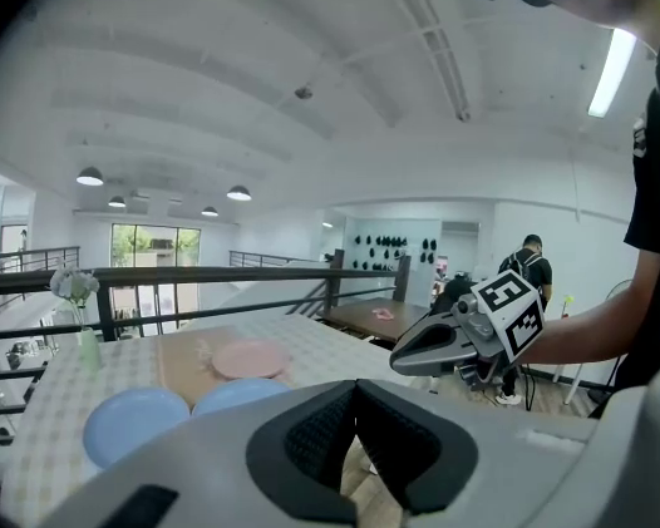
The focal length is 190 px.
Depth to the spot at pixel column 336, row 307, please.
[a] 1.55 m
[b] 5.82 m
[c] 3.00 m
Answer:
[a] 1.55 m
The spot at pixel column 408, row 220 — depth?
[a] 4.16 m
[b] 1.92 m
Answer:
[a] 4.16 m
I want to know how far the spot at pixel column 339, row 374 is from the camera.
[a] 0.56 m
[b] 1.20 m
Answer:
[a] 0.56 m
need distance the spot at pixel column 383, row 321 to the spot at pixel column 294, row 231
[a] 6.77 m
[b] 3.69 m
Answer:
[b] 3.69 m
